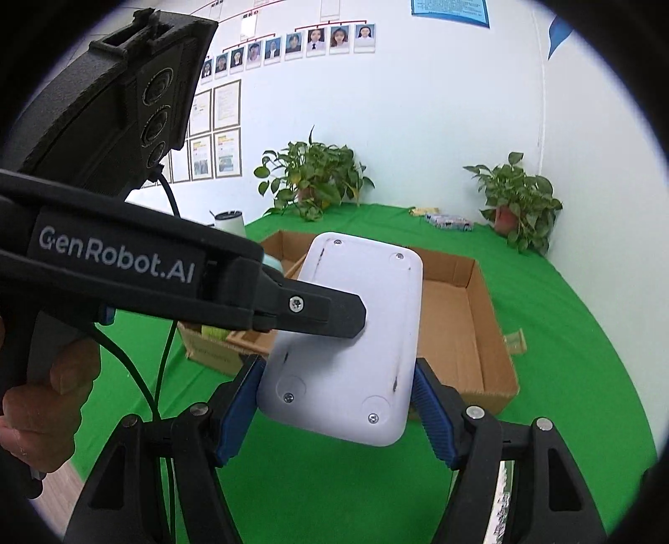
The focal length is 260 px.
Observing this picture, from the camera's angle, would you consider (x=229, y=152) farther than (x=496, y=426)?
Yes

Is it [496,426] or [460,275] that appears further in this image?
[460,275]

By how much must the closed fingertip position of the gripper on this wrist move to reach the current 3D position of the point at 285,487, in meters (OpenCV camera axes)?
(-0.049, 0.155, 0.058)

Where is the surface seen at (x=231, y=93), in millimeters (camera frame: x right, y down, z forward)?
(-579, -1073, 1027)

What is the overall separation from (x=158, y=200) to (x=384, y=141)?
1.710m

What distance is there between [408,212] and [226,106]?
1157 millimetres

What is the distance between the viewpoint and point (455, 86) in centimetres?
74.3

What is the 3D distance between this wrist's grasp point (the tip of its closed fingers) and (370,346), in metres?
0.026

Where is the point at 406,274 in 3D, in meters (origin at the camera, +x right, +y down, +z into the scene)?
(0.036, -0.007, 0.128)

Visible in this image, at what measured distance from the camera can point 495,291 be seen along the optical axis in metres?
0.503

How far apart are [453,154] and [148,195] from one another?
7.050 feet

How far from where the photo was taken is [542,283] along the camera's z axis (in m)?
0.545

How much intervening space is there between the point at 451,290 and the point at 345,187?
2.421ft

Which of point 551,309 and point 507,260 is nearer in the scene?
point 551,309

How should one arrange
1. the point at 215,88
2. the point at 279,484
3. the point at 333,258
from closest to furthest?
1. the point at 333,258
2. the point at 279,484
3. the point at 215,88

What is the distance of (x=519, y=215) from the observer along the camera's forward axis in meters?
0.720

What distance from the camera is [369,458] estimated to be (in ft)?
0.716

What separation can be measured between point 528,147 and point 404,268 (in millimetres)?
1175

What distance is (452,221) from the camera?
2.888 ft

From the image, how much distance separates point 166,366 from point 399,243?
2.162 ft

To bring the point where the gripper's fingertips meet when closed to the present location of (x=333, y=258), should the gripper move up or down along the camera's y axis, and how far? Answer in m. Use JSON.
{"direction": "up", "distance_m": 0.051}

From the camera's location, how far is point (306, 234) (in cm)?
53.4

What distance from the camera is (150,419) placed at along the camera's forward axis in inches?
8.80

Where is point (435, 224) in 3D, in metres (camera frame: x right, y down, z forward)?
(0.375, -0.238, 0.891)

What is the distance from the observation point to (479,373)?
0.299m

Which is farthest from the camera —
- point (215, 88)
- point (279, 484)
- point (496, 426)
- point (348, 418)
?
point (215, 88)

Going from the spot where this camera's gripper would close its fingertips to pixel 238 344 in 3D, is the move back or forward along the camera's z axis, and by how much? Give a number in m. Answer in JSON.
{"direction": "forward", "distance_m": 0.134}
